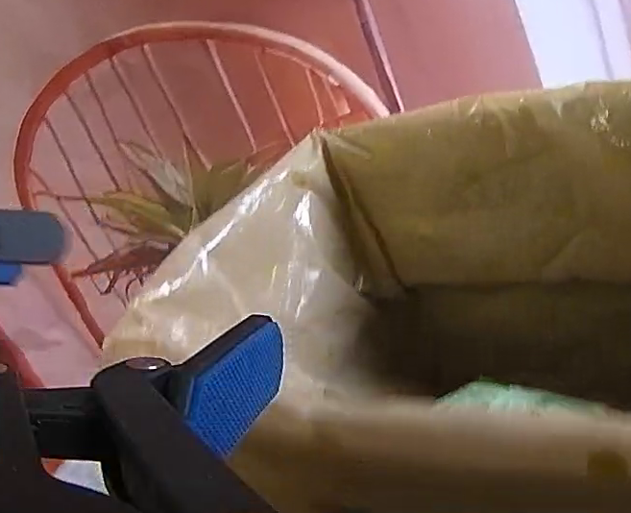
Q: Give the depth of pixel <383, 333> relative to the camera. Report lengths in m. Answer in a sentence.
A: From the viewpoint of this photo, pixel <383, 333> is 0.452 m away.
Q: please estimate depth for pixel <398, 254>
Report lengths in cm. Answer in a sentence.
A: The camera sees pixel <398, 254> at a depth of 43.3 cm.
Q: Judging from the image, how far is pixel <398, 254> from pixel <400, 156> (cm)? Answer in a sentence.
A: distance from pixel <398, 254> to pixel <400, 156> is roughly 6.7 cm
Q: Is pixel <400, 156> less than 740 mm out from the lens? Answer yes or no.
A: Yes.
